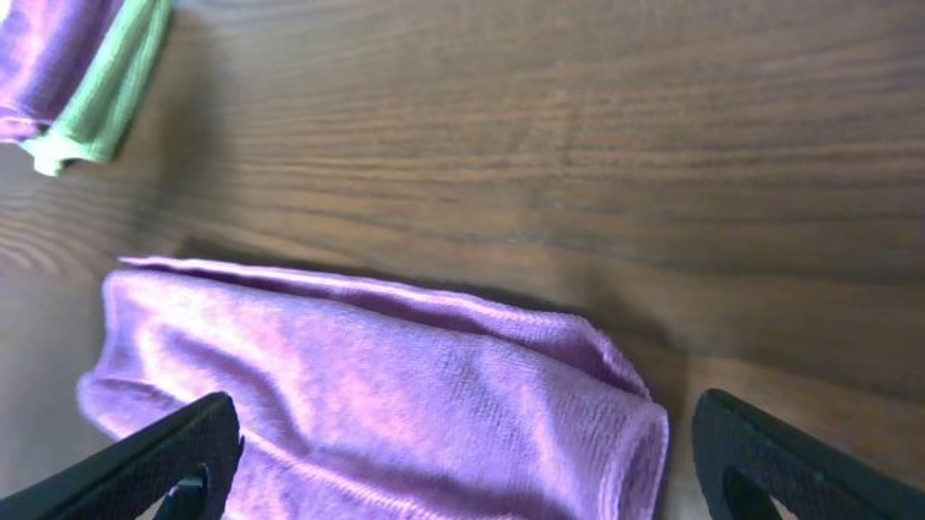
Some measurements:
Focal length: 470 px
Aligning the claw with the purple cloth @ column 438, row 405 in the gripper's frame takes 0.3 inches to the left and 1.9 inches down.
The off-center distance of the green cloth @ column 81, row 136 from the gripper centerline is 11.8 inches to the left.
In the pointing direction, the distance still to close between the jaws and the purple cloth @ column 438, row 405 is 2.4 inches.
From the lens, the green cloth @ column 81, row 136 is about 14.4 inches away.
